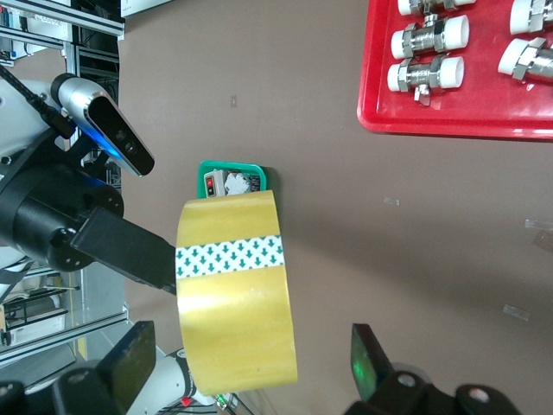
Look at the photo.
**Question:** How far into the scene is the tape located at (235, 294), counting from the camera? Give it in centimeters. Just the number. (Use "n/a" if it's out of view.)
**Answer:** 14.9

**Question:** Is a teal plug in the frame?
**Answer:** No

